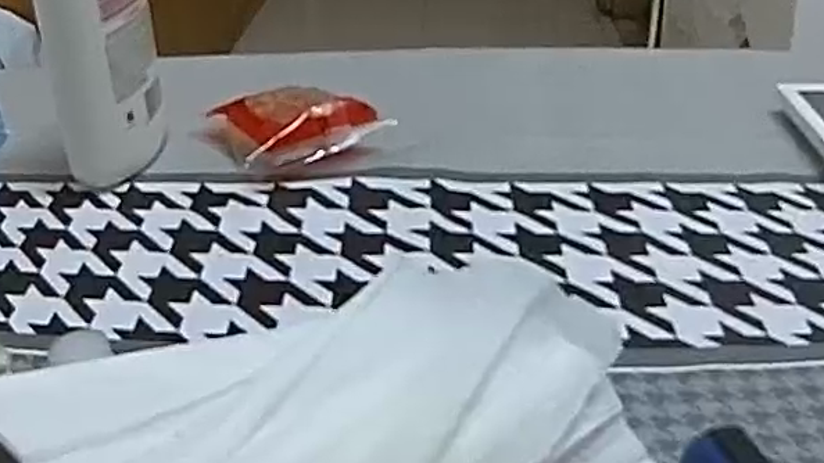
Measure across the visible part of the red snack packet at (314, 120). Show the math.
Physical size: about 7.5 cm
Opposite edges: (224, 144), (373, 106)
Size in the image = sqrt((373 - 224)^2 + (144 - 106)^2) = 154 px
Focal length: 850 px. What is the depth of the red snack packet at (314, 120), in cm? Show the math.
Depth = focal length * physical size / size in the image = 850 * 7.5 / 154 = 41.4 cm
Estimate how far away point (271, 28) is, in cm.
287.8
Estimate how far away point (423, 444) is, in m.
0.17
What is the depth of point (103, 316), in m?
0.32
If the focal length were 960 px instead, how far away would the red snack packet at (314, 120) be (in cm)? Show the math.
Depth = focal length * physical size / size in the image = 960 * 7.5 / 154 = 46.8 cm
